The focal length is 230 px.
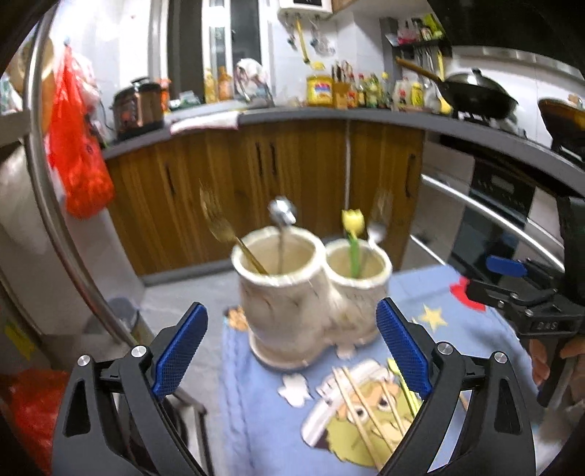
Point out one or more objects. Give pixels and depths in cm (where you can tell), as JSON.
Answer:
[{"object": "silver utensil", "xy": [282, 216], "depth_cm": 23.5}, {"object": "steel rack pole", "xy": [55, 219]}, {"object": "blue cartoon cloth", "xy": [472, 330], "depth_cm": 25.4}, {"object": "silver fork", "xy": [378, 227], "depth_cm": 25.9}, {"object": "cream double utensil holder", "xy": [293, 304], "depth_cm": 18.9}, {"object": "yellow tulip-topped utensil", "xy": [353, 223], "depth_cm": 26.5}]

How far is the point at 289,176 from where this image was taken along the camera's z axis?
101.8 cm

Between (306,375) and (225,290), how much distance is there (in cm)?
91.9

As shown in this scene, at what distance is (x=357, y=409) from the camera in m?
0.20

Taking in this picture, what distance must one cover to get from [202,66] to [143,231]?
1.17 metres

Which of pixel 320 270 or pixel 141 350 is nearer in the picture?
pixel 141 350

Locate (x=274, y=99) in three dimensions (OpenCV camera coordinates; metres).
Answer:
(-0.115, -0.878, 1.192)

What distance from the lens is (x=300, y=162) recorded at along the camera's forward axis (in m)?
0.99

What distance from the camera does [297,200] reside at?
3.596ft

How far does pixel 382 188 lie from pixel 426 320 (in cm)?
66.3

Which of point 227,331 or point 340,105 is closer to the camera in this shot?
point 227,331

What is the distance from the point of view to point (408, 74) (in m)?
0.98

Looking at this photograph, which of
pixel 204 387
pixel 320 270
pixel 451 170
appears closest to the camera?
pixel 320 270

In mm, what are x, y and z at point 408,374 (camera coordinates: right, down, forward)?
(45, 52, 69)

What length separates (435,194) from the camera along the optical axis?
1.902ft

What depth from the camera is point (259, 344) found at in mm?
265

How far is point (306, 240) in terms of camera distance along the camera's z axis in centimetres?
22.5

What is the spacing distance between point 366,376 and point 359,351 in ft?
0.12
